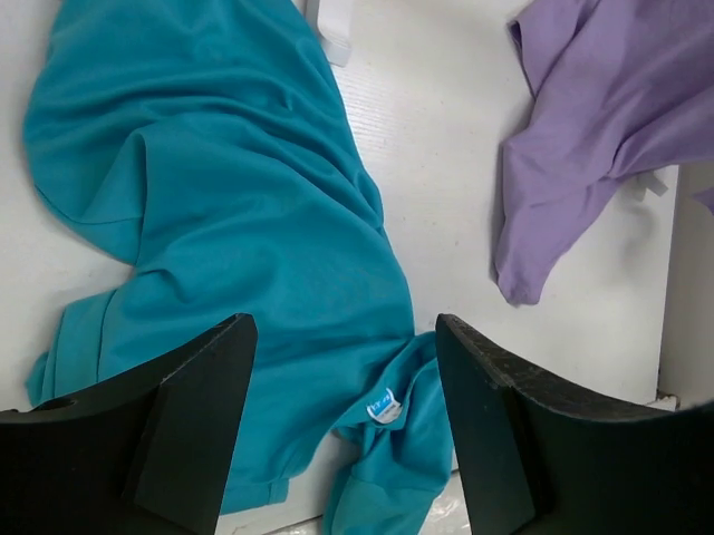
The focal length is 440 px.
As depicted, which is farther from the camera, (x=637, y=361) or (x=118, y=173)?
(x=637, y=361)

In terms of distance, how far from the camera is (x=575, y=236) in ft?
1.694

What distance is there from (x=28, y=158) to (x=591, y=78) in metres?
0.525

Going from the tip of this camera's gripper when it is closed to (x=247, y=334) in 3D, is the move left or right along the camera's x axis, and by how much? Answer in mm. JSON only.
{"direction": "left", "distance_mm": 30}

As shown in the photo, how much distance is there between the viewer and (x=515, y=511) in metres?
0.076

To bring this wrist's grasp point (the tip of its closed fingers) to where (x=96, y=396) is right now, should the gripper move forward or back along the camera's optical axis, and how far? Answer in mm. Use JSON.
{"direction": "back", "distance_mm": 71}

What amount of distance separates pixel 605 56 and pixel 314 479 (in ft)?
1.758

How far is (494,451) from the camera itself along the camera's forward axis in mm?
86

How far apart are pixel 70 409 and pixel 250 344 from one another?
0.244ft

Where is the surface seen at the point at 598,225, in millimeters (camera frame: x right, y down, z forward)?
(303, -61, 551)

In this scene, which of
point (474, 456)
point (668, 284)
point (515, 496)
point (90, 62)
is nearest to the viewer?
point (515, 496)

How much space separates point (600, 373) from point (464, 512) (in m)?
0.273

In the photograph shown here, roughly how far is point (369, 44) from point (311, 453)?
12.83 inches

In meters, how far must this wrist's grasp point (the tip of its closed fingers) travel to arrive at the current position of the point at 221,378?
0.048

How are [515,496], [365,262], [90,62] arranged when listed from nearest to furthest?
[515,496] < [90,62] < [365,262]

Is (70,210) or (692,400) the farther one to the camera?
(692,400)

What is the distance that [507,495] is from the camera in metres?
0.080

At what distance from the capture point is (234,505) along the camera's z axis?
0.316 m

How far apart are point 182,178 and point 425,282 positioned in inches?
9.39

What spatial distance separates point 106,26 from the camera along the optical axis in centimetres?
23.6

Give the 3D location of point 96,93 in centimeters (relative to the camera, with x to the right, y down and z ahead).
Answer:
(-14.7, -10.1, 24.1)

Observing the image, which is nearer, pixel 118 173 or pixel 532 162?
pixel 118 173

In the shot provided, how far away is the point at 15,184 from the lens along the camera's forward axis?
9.75 inches

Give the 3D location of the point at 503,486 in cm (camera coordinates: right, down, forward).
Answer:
(2.7, 4.0, 8.1)

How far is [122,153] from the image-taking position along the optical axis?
0.241 m

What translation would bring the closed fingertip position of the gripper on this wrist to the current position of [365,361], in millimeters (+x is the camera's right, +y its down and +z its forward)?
(10, 52, 191)

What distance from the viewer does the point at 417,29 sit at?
38.0 centimetres
